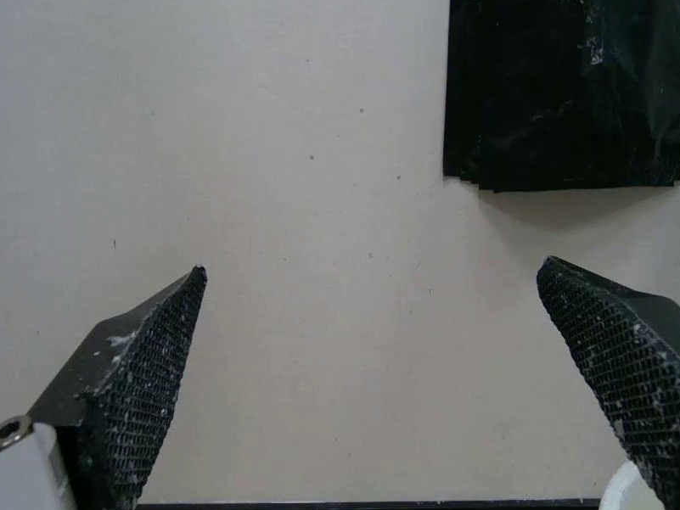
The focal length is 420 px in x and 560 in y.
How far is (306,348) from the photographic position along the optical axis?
1.838 feet

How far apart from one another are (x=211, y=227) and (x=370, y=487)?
0.35 m

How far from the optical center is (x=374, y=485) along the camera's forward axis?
59.2 centimetres

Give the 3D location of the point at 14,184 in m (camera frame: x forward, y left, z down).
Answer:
(0.533, 0.426, -0.069)

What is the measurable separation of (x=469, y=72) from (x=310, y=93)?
0.19m

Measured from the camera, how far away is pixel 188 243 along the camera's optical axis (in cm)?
53.9

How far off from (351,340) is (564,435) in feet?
1.01

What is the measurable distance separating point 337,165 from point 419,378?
24.2 centimetres

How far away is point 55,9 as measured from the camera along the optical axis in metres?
0.49

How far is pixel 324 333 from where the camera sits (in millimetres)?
555

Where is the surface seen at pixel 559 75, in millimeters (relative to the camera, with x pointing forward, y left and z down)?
(430, -232, -143)

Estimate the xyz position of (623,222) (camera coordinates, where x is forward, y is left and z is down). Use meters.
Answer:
(0.508, -0.351, -0.030)

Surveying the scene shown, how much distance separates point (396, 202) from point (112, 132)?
36.4 cm

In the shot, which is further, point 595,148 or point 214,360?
point 214,360

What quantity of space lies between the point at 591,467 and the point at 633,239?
0.24 metres

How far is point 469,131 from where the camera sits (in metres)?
0.48

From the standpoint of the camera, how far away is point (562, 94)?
436 mm

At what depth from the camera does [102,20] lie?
1.606 feet

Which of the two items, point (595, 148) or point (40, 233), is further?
point (40, 233)

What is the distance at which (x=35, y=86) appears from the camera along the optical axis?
50.8 cm

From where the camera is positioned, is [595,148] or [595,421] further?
[595,421]
